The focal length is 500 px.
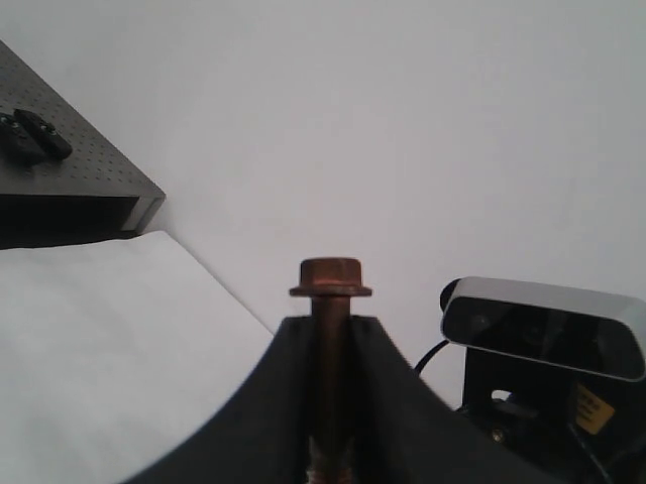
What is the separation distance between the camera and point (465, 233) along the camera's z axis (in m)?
0.70

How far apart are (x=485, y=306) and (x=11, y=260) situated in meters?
0.55

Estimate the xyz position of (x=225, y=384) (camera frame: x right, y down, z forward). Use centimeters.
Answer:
(-12.3, 20.6, 62.9)

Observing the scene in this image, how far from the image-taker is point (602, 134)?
0.63 metres

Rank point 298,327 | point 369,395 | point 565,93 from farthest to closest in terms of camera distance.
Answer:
1. point 565,93
2. point 298,327
3. point 369,395

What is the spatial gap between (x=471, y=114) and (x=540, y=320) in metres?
0.53

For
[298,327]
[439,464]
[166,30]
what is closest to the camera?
[439,464]

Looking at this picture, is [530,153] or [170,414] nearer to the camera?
[170,414]

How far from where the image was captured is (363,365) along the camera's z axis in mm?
92

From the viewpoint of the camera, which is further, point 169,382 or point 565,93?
point 565,93

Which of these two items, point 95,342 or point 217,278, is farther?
point 217,278

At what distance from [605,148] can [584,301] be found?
1.734ft

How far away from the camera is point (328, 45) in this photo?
74.0 centimetres

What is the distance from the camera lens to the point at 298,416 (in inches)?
3.18

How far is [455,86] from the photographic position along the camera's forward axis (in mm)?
686

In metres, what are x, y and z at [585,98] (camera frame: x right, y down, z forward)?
(0.331, -0.155, 0.636)

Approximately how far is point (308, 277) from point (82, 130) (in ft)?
2.81

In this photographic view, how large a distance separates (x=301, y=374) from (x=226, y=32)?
0.79 m

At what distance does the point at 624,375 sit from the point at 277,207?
653mm

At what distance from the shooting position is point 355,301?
2.481 feet

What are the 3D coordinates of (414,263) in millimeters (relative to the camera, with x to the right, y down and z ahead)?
(131, 62, 723)

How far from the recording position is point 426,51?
27.35 inches

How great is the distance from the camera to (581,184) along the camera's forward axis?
0.65 m
